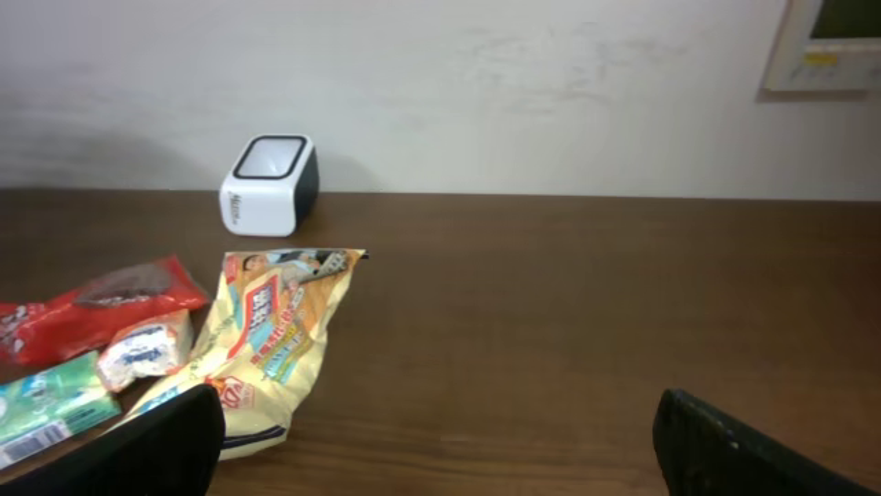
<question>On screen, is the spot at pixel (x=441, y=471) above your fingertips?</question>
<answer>No</answer>
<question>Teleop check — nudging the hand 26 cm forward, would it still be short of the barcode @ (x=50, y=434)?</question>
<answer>No</answer>
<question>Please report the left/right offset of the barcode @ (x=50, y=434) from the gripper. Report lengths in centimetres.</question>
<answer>Left 24.2 cm</answer>
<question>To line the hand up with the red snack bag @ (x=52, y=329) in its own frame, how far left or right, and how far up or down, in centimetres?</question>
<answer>Left 29.0 cm / down 12.4 cm</answer>
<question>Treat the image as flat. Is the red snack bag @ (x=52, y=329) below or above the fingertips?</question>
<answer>Above</answer>
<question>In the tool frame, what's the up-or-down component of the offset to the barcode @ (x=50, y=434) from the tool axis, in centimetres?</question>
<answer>Down 15.0 cm</answer>
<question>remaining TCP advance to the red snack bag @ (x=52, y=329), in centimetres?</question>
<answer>Approximately 20.2 cm</answer>
